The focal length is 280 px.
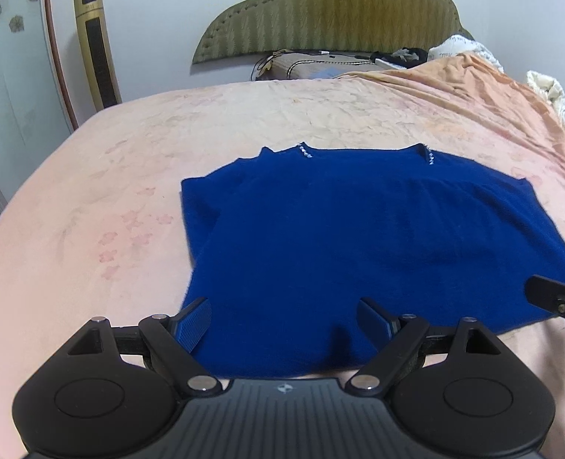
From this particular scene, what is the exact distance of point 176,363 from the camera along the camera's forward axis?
0.217 ft

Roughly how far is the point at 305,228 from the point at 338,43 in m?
1.497

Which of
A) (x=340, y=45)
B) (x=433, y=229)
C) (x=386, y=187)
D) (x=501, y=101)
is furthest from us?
(x=340, y=45)

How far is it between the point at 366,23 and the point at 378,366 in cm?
172.7

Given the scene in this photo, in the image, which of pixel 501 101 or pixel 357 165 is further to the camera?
pixel 501 101

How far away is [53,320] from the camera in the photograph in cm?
17.5

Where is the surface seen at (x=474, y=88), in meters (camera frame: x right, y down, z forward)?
(0.552, -0.411, 0.579)

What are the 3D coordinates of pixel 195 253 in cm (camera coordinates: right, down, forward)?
(-7.3, 2.0, 22.5)

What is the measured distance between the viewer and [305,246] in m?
0.221

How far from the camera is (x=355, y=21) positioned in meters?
1.192

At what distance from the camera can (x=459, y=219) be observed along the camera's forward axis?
0.795 ft

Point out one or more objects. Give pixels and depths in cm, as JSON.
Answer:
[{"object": "rumpled orange blanket", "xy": [473, 95], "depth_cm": 57.1}, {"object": "pink bedspread", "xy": [138, 154], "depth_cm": 38.0}, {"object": "green padded headboard", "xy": [324, 21], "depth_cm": 116.4}, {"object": "gold tower fan", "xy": [96, 50], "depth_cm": 78.3}]

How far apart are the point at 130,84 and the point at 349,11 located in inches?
48.50

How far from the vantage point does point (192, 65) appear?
118.2 cm

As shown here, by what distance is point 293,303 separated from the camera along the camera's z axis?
7.24 inches

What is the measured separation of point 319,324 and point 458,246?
0.156 meters

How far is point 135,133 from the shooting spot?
445mm

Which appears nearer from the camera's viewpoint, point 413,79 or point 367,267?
point 367,267
